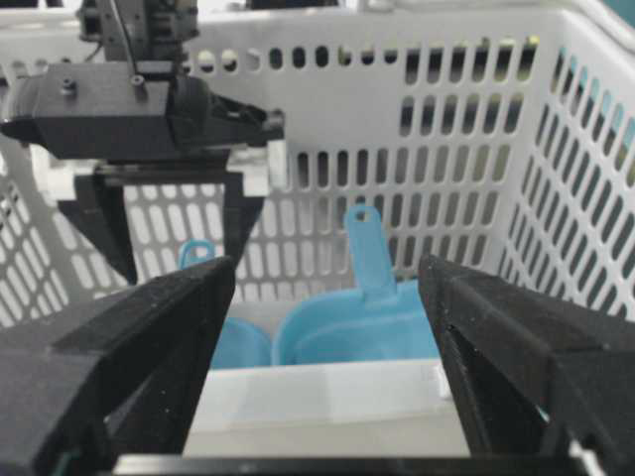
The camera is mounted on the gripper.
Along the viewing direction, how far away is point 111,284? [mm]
about 549 millimetres

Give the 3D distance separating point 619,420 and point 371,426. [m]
about 0.121 metres

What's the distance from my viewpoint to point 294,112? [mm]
about 460 millimetres

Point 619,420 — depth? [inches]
about 3.1 inches

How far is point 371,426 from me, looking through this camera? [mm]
about 193 millimetres

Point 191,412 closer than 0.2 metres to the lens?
yes

